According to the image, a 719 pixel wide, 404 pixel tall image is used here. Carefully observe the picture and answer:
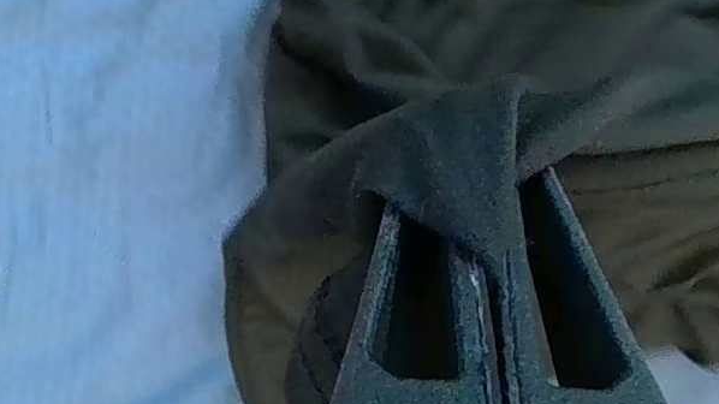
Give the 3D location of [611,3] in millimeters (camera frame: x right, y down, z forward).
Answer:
(135, -107, 408)

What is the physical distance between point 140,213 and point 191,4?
0.10m

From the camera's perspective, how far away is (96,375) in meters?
0.36

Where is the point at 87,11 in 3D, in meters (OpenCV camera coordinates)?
(-0.121, -0.086, 0.354)

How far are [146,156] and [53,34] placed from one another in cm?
6.7

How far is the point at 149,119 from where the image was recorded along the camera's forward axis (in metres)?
0.36

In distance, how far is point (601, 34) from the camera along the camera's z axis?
1.328 feet

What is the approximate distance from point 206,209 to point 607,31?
0.741 feet

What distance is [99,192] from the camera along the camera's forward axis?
358mm

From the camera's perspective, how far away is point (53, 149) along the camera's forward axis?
1.156 feet

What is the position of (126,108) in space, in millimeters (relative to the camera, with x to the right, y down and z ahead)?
(-105, -43, 359)

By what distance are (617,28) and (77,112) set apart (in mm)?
272

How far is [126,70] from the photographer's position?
358 millimetres

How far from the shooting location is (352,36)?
0.34m

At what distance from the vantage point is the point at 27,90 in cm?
34.8

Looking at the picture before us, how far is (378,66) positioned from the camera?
34.3 cm

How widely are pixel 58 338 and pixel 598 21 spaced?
30.5 centimetres

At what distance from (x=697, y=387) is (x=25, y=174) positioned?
1.231 ft
